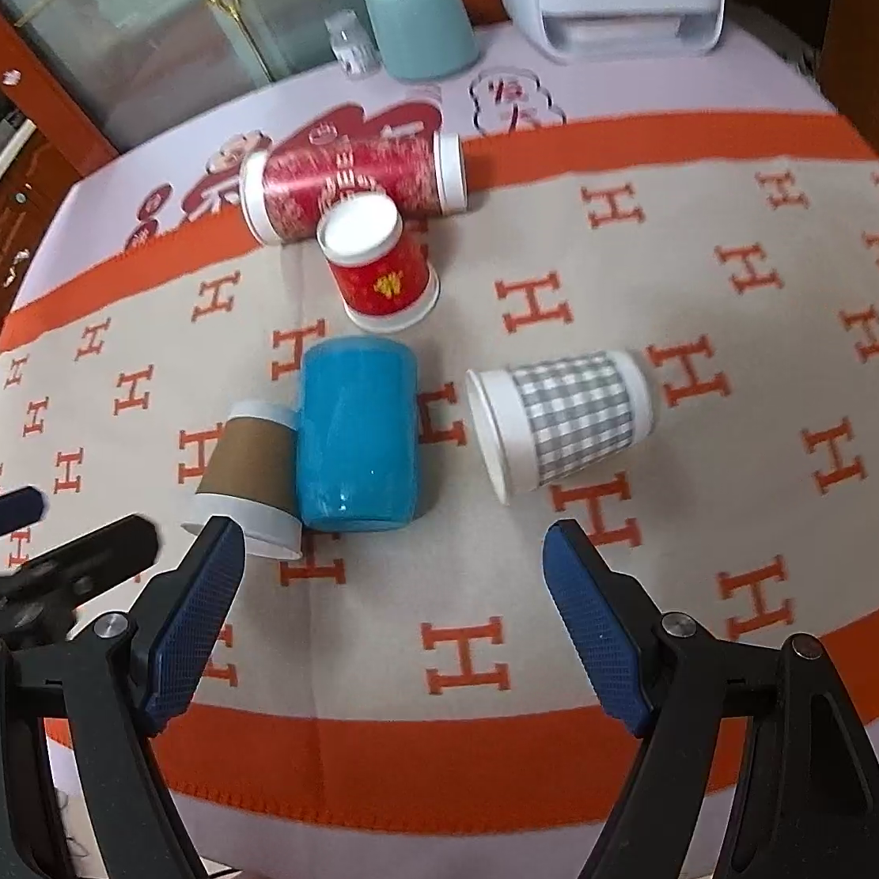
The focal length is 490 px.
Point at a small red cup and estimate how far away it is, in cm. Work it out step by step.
Position in the image: (387, 284)
Edge pixels: (337, 203), (411, 325)
Span in pixels = sqrt((411 - 337)^2 + (325 - 203)^2) = 143 px
True span: about 10.5 cm
Depth = focal length * true span / span in pixels = 490 * 10.5 / 143 = 36.0 cm
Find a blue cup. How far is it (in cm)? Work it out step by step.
Position in the image: (356, 430)
Edge pixels: (297, 434), (416, 434)
Span in pixels = 416 - 297 = 119 px
True span: about 7.0 cm
Depth = focal length * true span / span in pixels = 490 * 7.0 / 119 = 28.8 cm
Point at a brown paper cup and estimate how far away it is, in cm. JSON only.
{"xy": [251, 474], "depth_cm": 28.3}
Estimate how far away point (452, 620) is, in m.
0.272
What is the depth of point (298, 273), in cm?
42.3
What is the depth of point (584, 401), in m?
0.237
